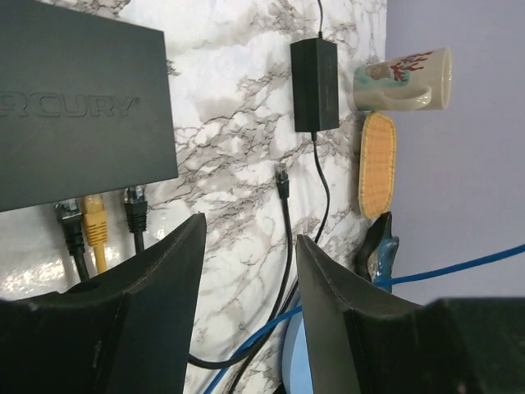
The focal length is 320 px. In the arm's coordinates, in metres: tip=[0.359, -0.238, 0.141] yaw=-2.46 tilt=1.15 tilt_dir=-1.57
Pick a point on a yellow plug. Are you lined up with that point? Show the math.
Yellow plug: at (95, 220)
Spot straight below the gripper: (110, 220)
Error right in the image ≈ -0.019 m
Error up in the image ≈ 0.004 m
Image right, in the arm's axes = (cos(yaw), sin(yaw)) = (cos(-2.46), sin(-2.46)) = (-0.777, -0.630)
Image up, in the arm's axes = (-sin(yaw), cos(yaw)) = (0.630, -0.777)
Move = error right × image right + error up × image up = -0.019 × (-0.777, -0.630) + 0.004 × (0.630, -0.777) = (0.017, 0.009) m
New position = tip + move = (0.359, -0.238) + (0.017, 0.009) = (0.376, -0.229) m
Distance to move = √(0.017² + 0.009²) = 0.019 m
Lined up (within 0.02 m)? 0.019 < 0.02, so yes
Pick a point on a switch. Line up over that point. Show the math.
Switch: at (74, 107)
Spot straight below the gripper: (110, 220)
Error right in the image ≈ -0.033 m
Error up in the image ≈ 0.068 m
Image right, in the arm's axes = (cos(yaw), sin(yaw)) = (cos(-2.46), sin(-2.46)) = (-0.777, -0.630)
Image up, in the arm's axes = (-sin(yaw), cos(yaw)) = (0.630, -0.777)
Move = error right × image right + error up × image up = -0.033 × (-0.777, -0.630) + 0.068 × (0.630, -0.777) = (0.068, -0.032) m
New position = tip + move = (0.359, -0.238) + (0.068, -0.032) = (0.427, -0.270) m
Distance to move = √(0.068² + (-0.032)²) = 0.075 m
Already lined up (within 0.02 m)? 0.075 ≥ 0.02, so no
